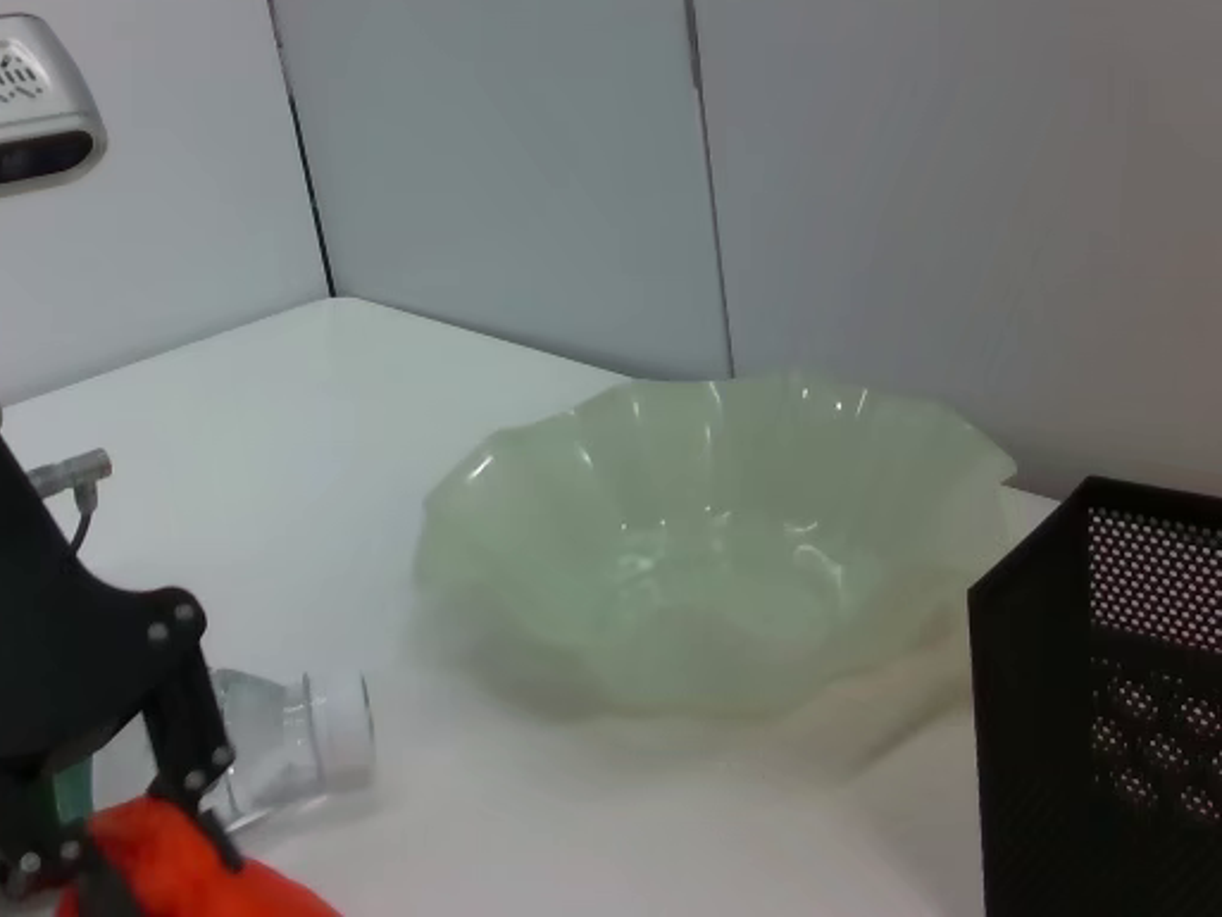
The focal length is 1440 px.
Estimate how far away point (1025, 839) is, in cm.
35.4
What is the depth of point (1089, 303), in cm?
57.9
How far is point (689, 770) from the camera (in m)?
0.47
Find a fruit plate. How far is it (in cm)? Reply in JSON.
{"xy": [722, 537], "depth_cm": 60.3}
